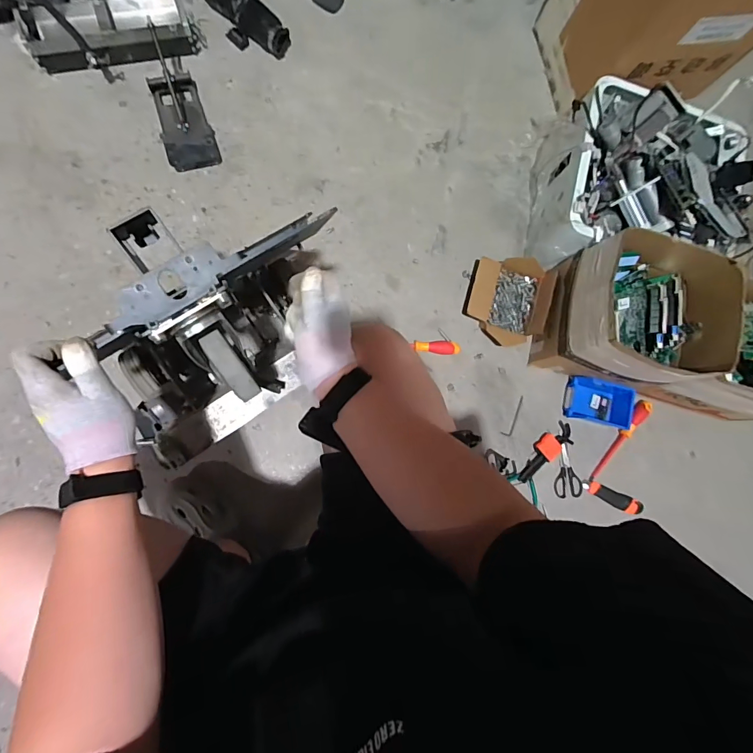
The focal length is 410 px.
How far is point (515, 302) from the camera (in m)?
0.93
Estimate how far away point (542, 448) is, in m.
0.96
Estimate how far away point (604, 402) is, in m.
0.95
